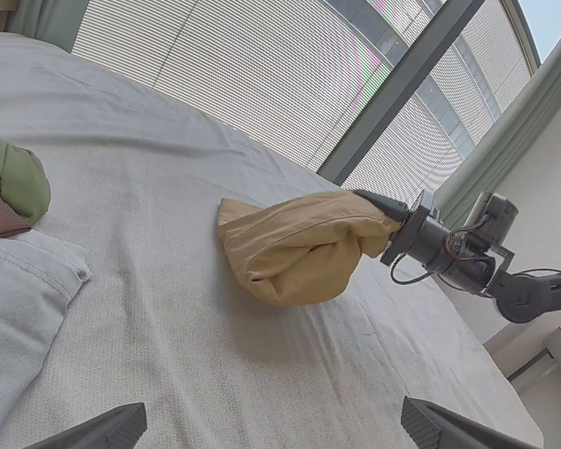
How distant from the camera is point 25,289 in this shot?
0.464ft

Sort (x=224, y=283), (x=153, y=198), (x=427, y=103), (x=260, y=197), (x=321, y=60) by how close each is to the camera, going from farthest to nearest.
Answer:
(x=427, y=103) → (x=321, y=60) → (x=260, y=197) → (x=153, y=198) → (x=224, y=283)

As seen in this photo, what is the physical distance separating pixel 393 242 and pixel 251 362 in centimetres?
23.0

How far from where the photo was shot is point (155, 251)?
0.294 m

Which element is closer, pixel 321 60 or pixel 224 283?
pixel 224 283

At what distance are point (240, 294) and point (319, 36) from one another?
1.237 m

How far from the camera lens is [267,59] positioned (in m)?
1.113

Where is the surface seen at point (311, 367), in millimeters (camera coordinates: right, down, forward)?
(37, 166, 293)

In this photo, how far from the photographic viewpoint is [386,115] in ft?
4.389

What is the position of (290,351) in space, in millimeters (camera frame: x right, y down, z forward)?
(12, 146, 296)

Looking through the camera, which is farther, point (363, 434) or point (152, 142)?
point (152, 142)

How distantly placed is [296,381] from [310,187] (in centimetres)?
81.2

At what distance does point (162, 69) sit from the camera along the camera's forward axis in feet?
3.257

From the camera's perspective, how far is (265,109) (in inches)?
48.71

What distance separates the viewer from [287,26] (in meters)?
1.057

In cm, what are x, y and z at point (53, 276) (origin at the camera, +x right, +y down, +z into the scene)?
(-17.3, 3.4, 16.8)

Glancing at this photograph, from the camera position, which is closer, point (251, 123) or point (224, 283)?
point (224, 283)

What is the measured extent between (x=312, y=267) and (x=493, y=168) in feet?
6.576

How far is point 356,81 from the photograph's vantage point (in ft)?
4.245

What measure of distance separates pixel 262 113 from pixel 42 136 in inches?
40.71

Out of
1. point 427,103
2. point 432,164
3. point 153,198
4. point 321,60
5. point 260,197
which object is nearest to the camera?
point 153,198

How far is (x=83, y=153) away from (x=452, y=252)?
1.755ft

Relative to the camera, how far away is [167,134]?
60.5 cm
